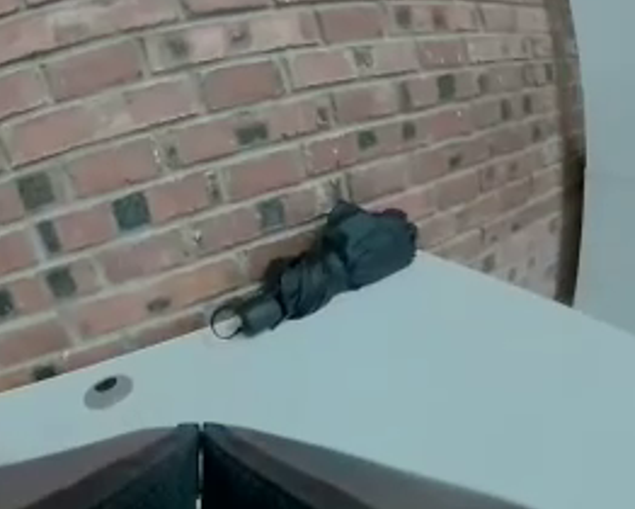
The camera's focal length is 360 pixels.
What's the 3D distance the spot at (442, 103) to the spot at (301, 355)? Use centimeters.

47.6cm

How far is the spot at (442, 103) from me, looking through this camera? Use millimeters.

605mm

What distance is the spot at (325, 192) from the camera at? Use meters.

0.525m

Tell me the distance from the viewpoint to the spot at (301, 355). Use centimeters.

38.3cm

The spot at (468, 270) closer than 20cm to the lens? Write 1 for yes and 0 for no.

0

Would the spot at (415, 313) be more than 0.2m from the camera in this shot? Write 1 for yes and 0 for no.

1

